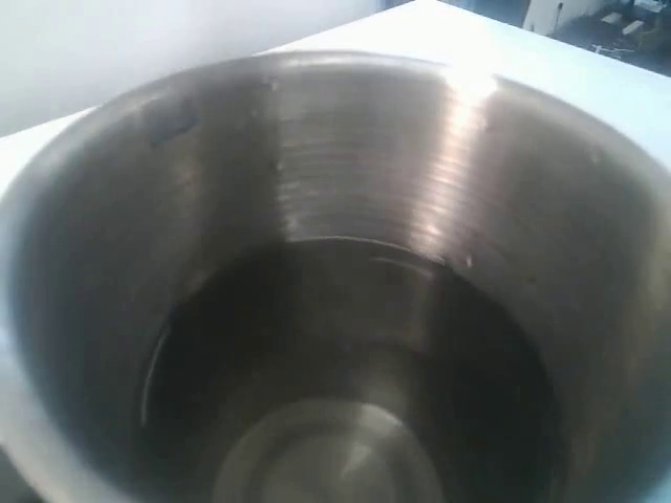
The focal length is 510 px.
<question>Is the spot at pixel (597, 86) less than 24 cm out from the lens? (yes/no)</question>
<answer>No</answer>
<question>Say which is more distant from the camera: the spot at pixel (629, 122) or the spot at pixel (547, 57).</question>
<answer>The spot at pixel (547, 57)</answer>
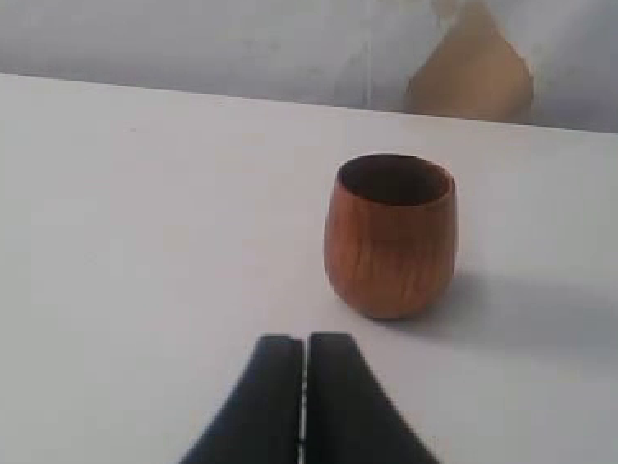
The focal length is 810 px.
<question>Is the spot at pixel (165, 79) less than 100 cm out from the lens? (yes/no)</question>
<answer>Yes</answer>
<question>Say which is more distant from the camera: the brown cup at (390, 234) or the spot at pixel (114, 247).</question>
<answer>The spot at pixel (114, 247)</answer>
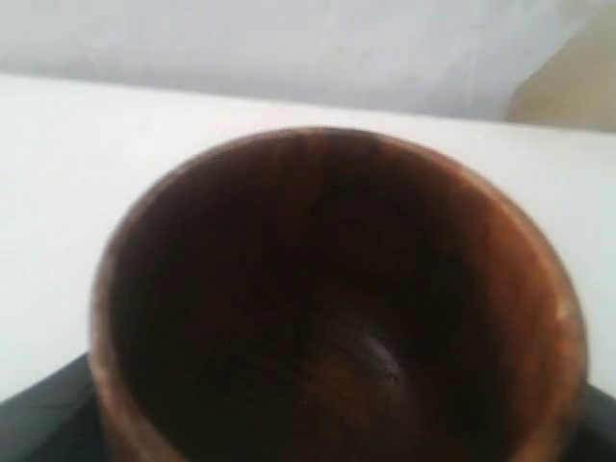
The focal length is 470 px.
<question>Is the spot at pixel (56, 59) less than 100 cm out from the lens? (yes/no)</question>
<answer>Yes</answer>
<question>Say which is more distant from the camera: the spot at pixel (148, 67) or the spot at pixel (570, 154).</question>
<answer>The spot at pixel (148, 67)</answer>
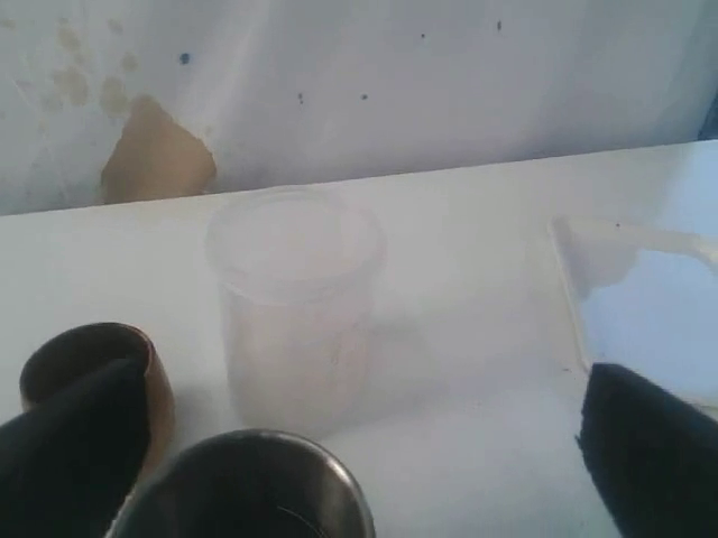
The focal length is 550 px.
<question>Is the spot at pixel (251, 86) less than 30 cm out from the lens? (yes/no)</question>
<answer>No</answer>
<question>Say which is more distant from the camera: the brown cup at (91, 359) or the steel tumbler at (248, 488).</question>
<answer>The brown cup</answer>
